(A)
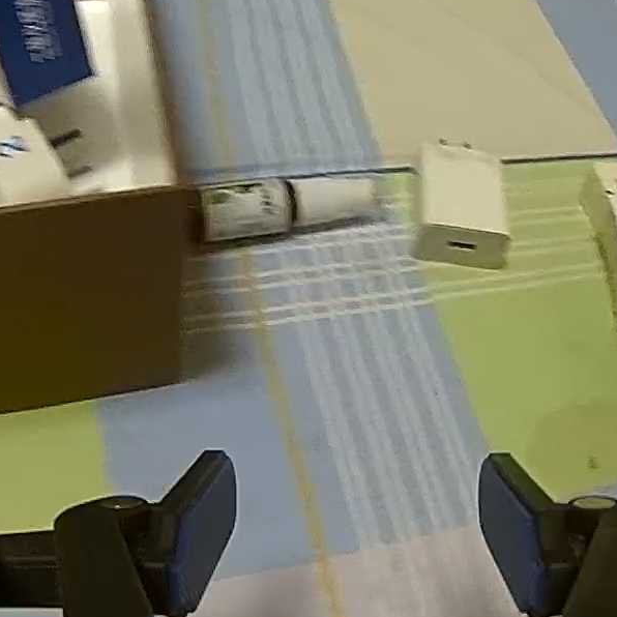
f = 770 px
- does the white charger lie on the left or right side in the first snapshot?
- right
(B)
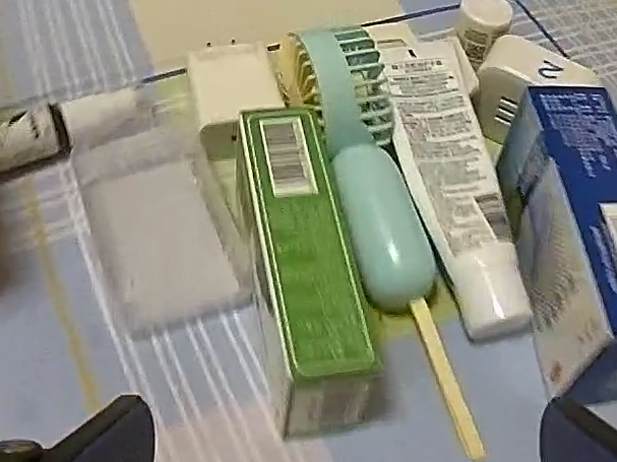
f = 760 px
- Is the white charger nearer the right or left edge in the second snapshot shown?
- right
